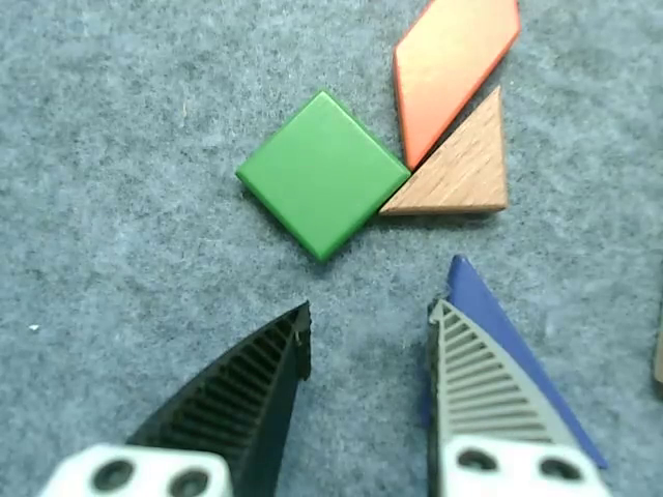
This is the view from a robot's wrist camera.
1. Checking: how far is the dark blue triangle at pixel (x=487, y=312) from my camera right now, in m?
It's 0.123 m away.
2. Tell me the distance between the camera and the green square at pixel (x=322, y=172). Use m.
The camera is 0.128 m from the green square at pixel (x=322, y=172).
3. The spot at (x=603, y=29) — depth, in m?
Approximately 0.138 m.
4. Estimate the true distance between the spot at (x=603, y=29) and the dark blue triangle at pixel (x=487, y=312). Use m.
Roughly 0.091 m.
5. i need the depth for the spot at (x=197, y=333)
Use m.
About 0.134 m.
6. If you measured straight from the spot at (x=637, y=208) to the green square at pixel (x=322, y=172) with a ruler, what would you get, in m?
Somewhere around 0.090 m.
